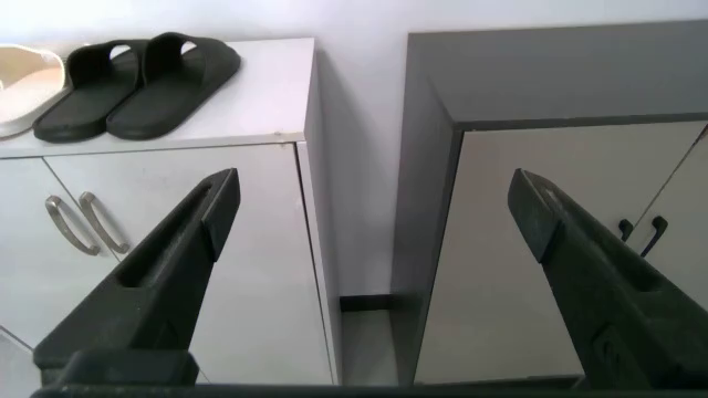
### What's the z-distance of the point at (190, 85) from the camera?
It's 0.469 meters away.

